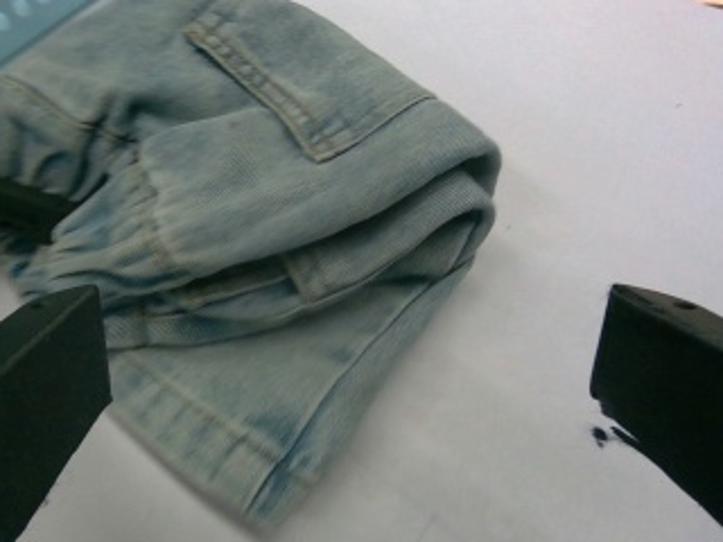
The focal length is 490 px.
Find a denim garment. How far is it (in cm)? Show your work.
Pixel: (281, 179)
Edge pixels: (8, 75), (399, 352)
Apparent size = √((399 - 8)² + (352 - 75)²) = 479 px
Real size ≈ 17.1 cm
Distance = focal length · real size / apparent size = 490 · 17.1 / 479 = 17.5 cm
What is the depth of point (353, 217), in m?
0.16
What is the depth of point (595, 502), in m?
0.15
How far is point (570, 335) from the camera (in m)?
0.18
